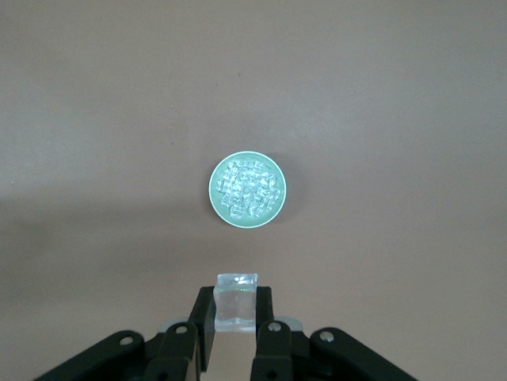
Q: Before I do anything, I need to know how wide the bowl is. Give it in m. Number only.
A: 0.137
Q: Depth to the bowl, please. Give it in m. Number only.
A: 0.547
